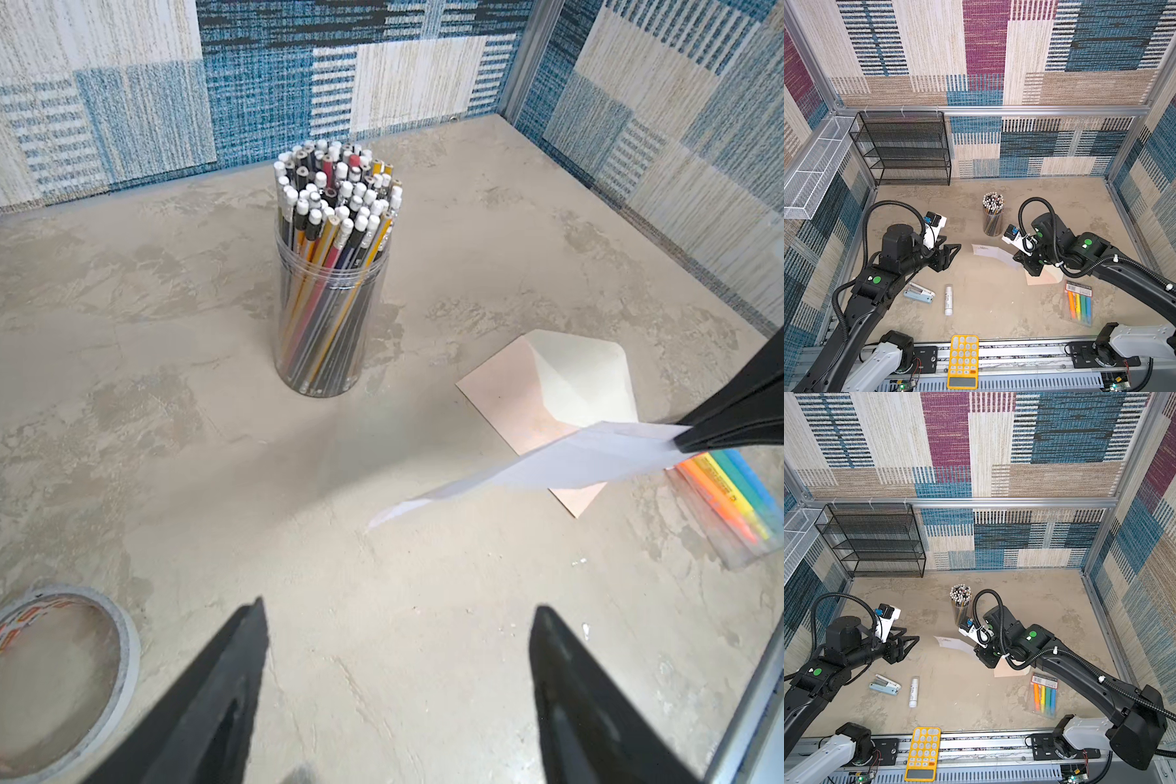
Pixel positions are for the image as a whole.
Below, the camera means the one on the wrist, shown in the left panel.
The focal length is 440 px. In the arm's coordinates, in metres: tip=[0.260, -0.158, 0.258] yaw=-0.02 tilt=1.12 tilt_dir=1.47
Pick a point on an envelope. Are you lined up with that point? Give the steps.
Envelope: pixel (512, 401)
Going straight down, the gripper lands at: (322, 700)
Offset right in the picture ~ 0.171 m
Offset up in the picture ~ 0.237 m
Picture right, in the arm's axes = (cos(yaw), sin(yaw)) = (cos(-0.02), sin(-0.02)) = (1.000, -0.020)
Picture up, in the arm's axes = (-sin(yaw), cos(yaw)) = (0.020, 1.000)
Move = offset right * picture right + offset up * picture up = 0.171 * (1.000, -0.020) + 0.237 * (0.020, 1.000) = (0.176, 0.234) m
New position = tip + move = (0.260, -0.158) + (0.176, 0.234) = (0.436, 0.076) m
Distance to move = sqrt(0.176**2 + 0.234**2) = 0.293 m
Lined up (within 0.02 m)? 0.293 >= 0.02, so no
